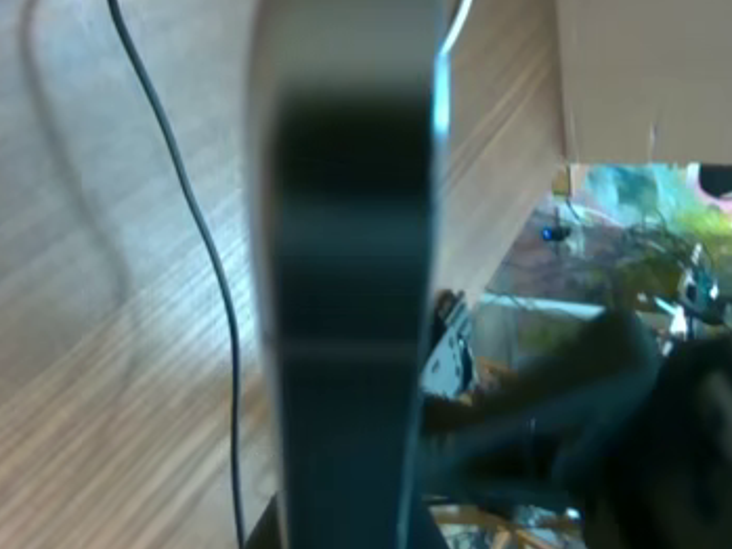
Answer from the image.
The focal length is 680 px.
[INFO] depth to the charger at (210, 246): 38.0cm
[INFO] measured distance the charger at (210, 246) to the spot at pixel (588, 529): 25.3cm
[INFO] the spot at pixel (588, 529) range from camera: 19.7cm
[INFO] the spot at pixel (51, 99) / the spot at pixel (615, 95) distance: 74.5cm
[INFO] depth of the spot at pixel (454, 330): 62.9cm
